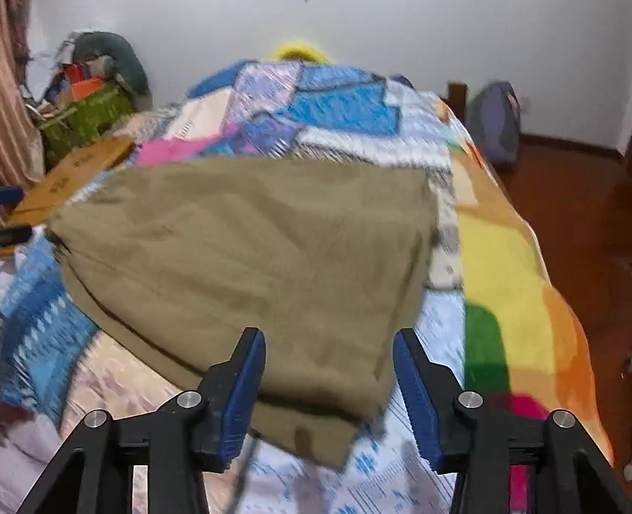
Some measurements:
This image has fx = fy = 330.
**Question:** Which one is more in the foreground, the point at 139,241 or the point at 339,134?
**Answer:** point at 139,241

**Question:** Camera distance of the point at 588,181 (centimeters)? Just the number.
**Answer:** 130.1

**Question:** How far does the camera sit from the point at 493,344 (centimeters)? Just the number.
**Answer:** 22.9

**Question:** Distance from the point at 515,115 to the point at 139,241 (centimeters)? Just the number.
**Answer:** 168.6

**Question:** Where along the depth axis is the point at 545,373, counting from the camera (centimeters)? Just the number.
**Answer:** 21.2

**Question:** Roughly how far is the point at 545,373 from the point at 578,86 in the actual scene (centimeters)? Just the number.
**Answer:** 198.8

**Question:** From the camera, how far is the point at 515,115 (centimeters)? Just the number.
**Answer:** 128.7

